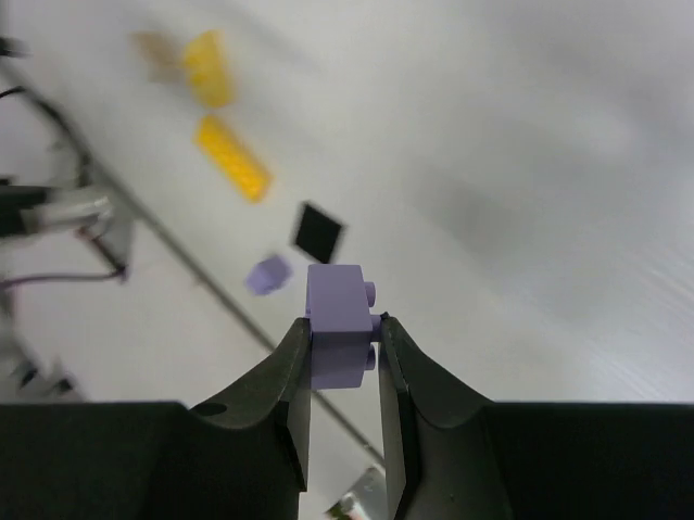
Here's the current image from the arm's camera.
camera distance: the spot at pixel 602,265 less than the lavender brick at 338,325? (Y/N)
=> N
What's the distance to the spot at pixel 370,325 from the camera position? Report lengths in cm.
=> 13.1 centimetres
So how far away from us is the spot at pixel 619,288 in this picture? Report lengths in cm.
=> 26.0 centimetres
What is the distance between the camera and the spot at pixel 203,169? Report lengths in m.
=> 0.451 metres
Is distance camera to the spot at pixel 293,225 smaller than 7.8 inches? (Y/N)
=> N
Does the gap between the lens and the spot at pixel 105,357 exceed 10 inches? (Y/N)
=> Y
